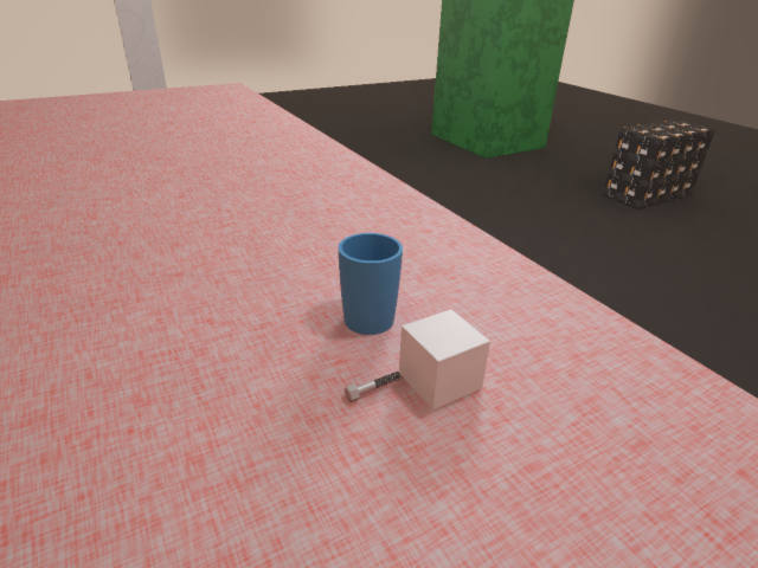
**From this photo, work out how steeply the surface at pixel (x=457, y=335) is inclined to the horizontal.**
Around 0 deg

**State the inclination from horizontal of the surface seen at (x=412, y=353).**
Around 90 deg

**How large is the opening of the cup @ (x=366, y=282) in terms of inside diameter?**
Around 5.4 centimeters

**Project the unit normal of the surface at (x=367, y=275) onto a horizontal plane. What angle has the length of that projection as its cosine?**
Around 2 deg

